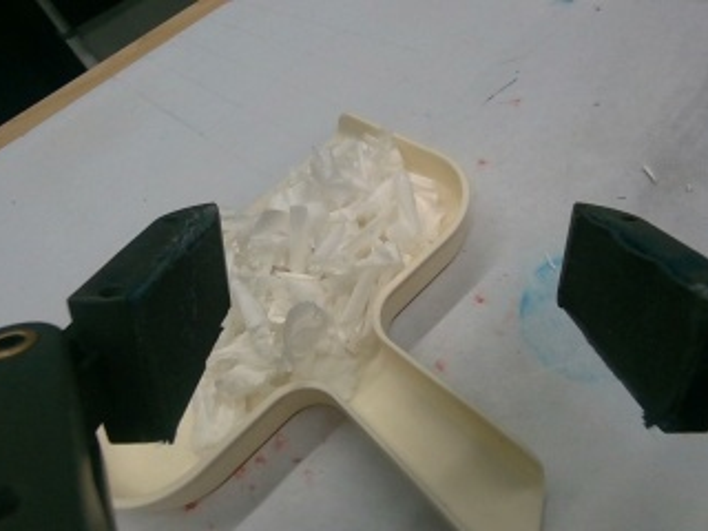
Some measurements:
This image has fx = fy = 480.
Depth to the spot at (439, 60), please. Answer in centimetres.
Approximately 26.9 cm.

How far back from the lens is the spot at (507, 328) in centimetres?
Approximately 16.1 cm.

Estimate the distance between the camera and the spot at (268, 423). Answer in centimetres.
Approximately 15.6 cm.

